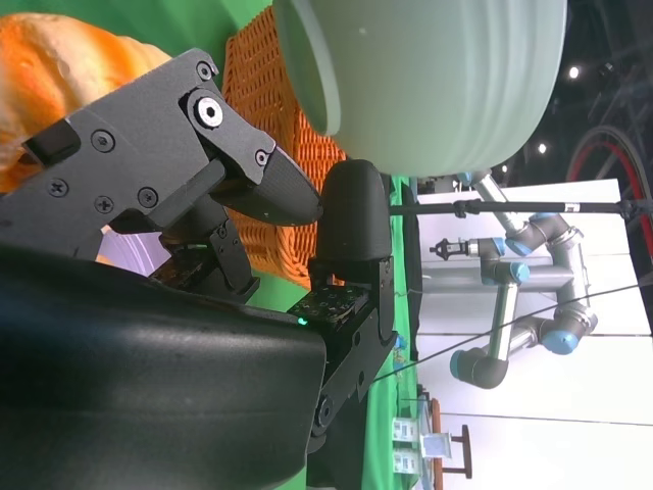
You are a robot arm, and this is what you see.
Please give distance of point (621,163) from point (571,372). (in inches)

128.9 inches.

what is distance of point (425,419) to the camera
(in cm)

87.2 centimeters.

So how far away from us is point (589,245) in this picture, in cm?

174.8 centimeters.

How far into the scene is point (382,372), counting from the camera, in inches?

33.1 inches.

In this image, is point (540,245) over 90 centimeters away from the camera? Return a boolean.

True

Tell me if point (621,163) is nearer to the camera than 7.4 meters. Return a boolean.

True

